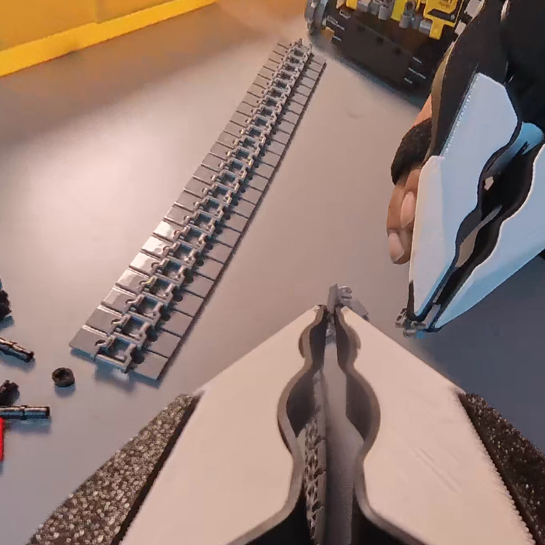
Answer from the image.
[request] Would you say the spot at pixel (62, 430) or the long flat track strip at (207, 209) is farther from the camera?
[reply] the long flat track strip at (207, 209)
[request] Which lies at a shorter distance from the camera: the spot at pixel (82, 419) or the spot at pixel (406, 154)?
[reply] the spot at pixel (82, 419)
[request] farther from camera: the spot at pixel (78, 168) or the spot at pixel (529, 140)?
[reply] the spot at pixel (78, 168)
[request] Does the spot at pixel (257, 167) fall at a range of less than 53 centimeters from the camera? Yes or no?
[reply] yes
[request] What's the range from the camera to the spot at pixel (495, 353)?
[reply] 23.7 centimeters
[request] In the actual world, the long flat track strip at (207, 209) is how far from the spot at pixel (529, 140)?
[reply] 16.6 centimeters
